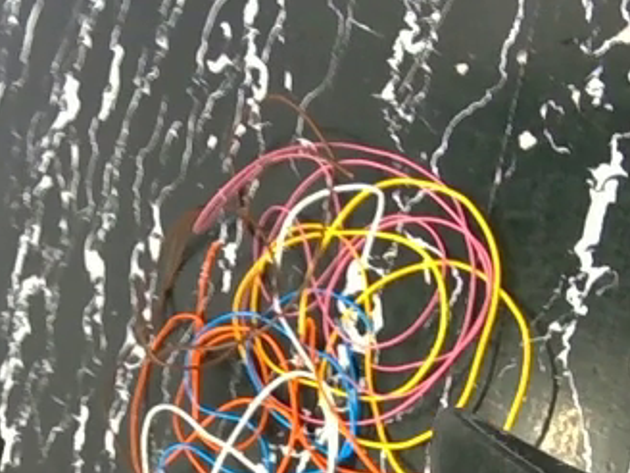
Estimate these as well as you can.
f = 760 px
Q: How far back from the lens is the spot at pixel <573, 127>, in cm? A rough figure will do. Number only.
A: 31
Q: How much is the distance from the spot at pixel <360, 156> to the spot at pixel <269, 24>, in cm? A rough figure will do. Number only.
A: 11
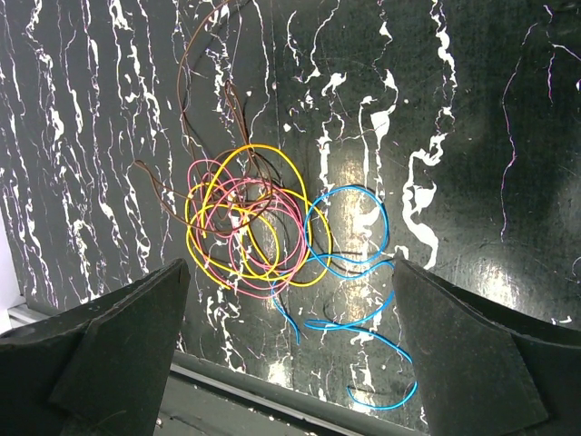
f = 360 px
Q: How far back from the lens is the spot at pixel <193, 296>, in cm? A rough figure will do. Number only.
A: 41
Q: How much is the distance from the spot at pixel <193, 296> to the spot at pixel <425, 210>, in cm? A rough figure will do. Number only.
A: 27
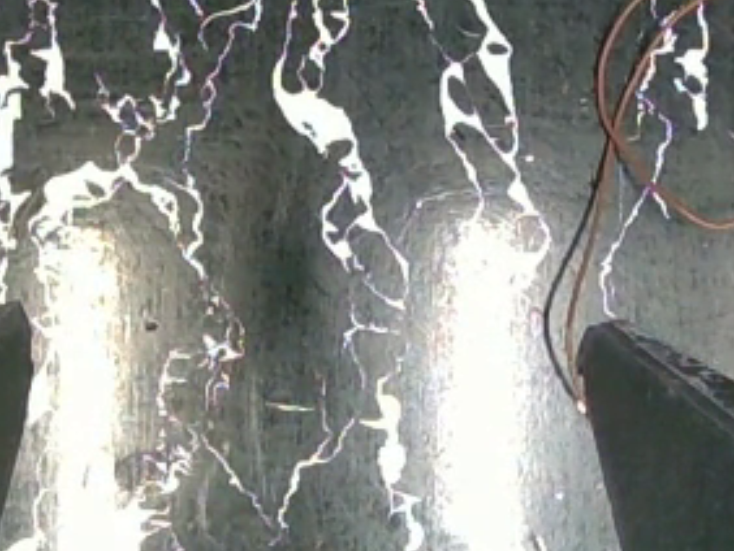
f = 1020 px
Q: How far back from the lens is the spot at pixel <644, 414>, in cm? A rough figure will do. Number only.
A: 13
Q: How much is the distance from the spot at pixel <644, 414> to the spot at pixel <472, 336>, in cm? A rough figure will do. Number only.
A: 21
